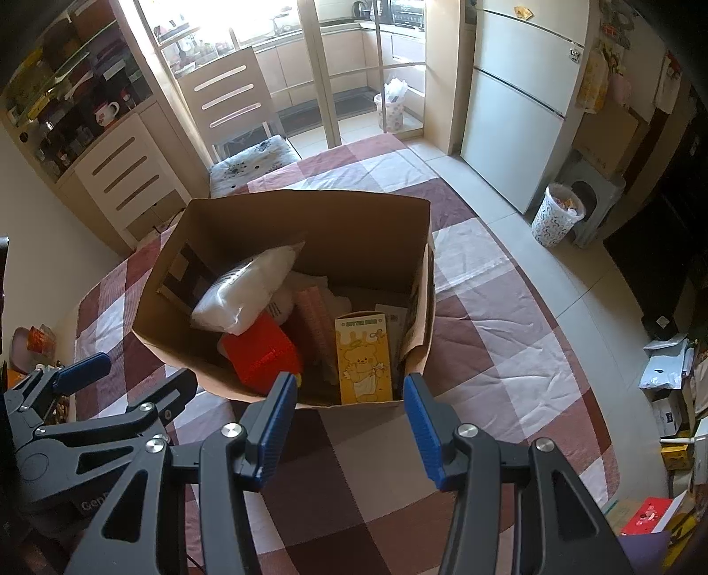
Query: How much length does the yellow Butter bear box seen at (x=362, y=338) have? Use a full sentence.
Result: At its longest, the yellow Butter bear box seen at (x=362, y=338) measures roughly 7.7 centimetres.
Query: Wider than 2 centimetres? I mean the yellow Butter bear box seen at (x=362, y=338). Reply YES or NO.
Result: YES
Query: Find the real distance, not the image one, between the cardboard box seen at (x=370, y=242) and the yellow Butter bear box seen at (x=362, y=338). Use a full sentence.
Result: The cardboard box seen at (x=370, y=242) and the yellow Butter bear box seen at (x=362, y=338) are 8.7 centimetres apart.
